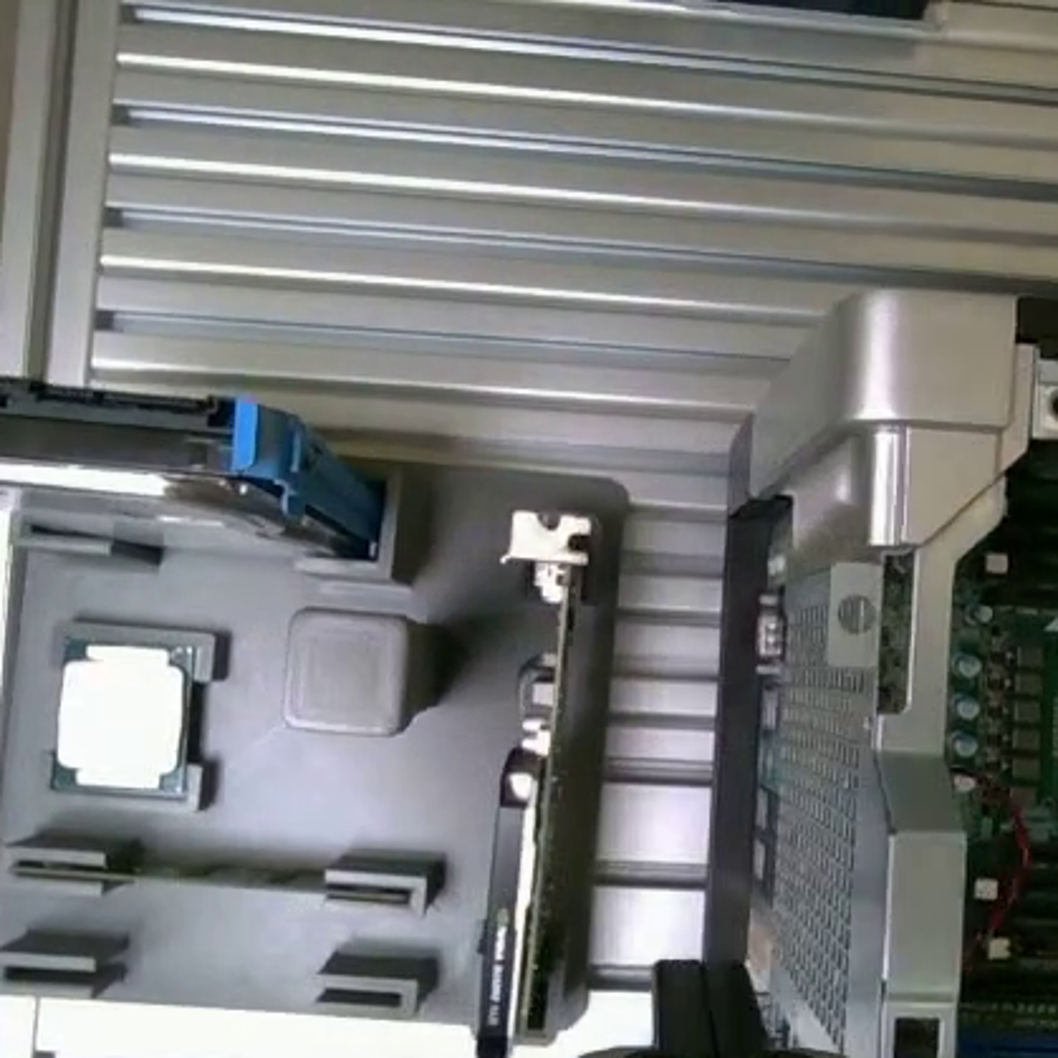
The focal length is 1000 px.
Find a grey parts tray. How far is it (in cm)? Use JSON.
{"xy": [316, 885], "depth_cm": 35.2}
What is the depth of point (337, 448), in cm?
37.8
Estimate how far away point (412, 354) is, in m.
0.382
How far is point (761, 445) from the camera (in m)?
0.309
